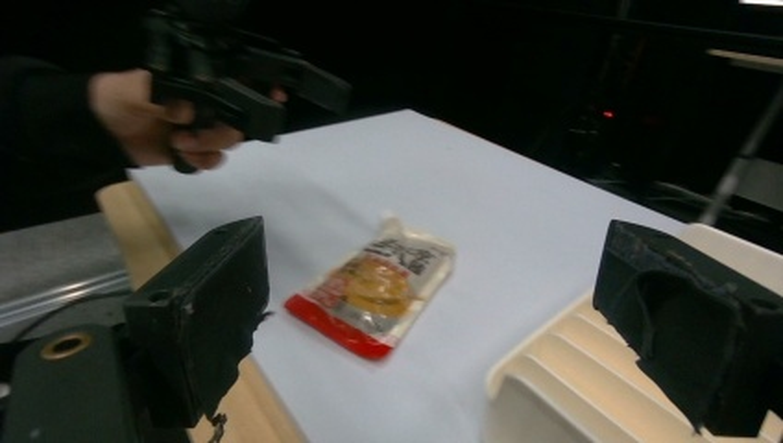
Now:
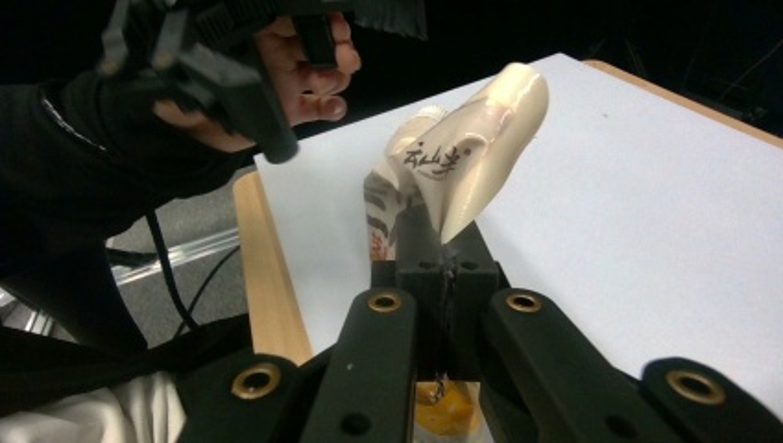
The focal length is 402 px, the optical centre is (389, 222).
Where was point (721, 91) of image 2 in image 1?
hidden
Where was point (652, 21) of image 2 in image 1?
[465, 114]
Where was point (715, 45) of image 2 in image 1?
[506, 135]
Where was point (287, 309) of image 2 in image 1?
hidden
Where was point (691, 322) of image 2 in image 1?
[525, 263]
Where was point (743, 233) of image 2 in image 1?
[545, 214]
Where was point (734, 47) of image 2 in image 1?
[517, 137]
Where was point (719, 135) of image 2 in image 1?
[522, 163]
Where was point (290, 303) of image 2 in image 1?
hidden
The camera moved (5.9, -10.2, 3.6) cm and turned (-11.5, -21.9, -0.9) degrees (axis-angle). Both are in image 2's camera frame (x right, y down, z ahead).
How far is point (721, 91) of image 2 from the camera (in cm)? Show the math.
Same point in image 1: hidden, so can't triangulate
Depth ≈ 129.1 cm
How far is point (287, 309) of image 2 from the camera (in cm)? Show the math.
Same point in image 1: hidden, so can't triangulate
Depth ≈ 37.1 cm
